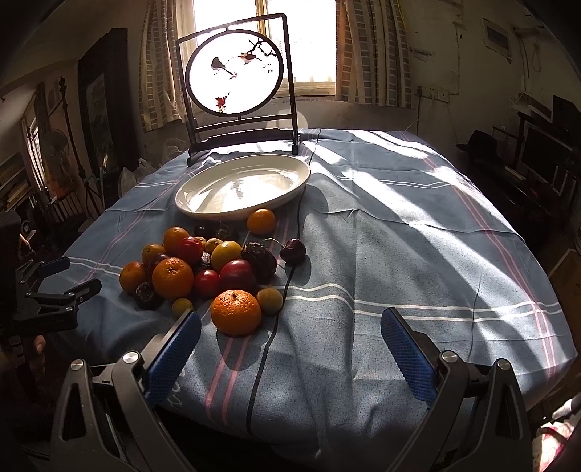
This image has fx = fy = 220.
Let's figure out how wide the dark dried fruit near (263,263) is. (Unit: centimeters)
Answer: 2.3 centimeters
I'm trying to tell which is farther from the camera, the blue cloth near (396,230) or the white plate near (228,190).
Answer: the white plate
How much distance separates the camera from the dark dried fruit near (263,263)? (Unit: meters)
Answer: 0.218 meters
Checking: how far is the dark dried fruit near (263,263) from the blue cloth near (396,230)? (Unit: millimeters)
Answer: 188 millimeters
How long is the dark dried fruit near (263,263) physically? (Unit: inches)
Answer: 1.6 inches
